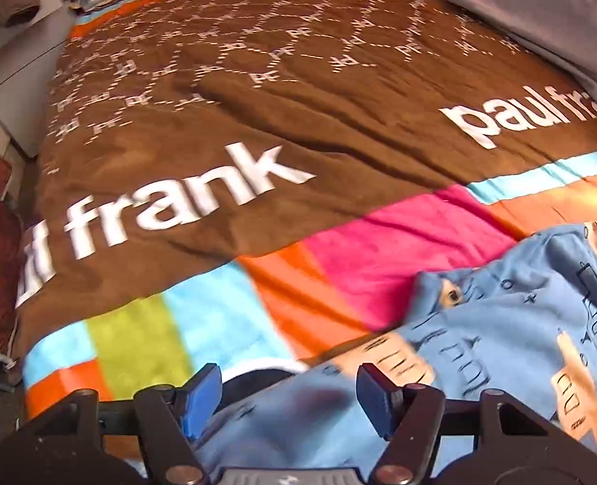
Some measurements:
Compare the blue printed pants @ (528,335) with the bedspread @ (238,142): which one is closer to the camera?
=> blue printed pants
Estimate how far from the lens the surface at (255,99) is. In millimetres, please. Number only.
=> 367
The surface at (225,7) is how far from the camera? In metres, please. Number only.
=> 0.578
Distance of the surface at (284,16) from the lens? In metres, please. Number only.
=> 0.509
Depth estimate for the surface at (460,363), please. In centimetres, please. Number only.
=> 18.7
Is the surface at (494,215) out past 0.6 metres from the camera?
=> No.
